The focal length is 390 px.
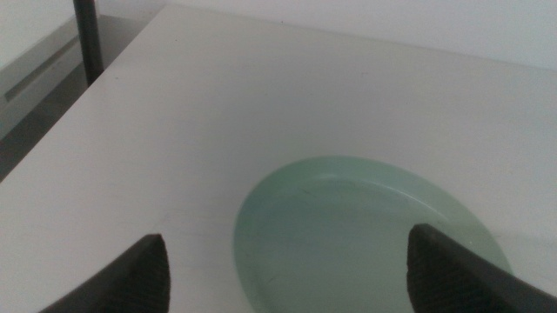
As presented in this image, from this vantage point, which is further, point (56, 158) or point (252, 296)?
point (56, 158)

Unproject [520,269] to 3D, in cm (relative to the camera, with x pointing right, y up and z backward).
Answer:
(16.9, -7.9, -28.0)

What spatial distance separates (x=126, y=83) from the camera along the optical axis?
0.408m

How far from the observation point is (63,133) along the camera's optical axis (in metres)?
0.333

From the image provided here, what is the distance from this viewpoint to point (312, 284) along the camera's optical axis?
0.816 ft

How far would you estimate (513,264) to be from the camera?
0.283m

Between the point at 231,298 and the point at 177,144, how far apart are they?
6.12 inches

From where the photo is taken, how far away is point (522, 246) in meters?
0.298

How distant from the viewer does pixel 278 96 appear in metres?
0.429

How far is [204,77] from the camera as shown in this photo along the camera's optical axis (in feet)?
1.444

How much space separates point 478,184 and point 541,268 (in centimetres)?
9.0

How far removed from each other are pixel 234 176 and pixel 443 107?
0.276 metres

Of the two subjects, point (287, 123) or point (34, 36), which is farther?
point (34, 36)

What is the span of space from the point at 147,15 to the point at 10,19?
0.618 ft

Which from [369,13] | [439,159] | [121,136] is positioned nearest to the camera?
[121,136]

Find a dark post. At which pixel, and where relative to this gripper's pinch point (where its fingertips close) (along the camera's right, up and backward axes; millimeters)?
[85,35], offset (-188, 144, -250)

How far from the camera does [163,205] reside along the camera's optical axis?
0.285m

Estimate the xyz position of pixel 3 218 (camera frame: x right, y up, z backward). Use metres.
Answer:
(-0.183, -0.040, -0.259)
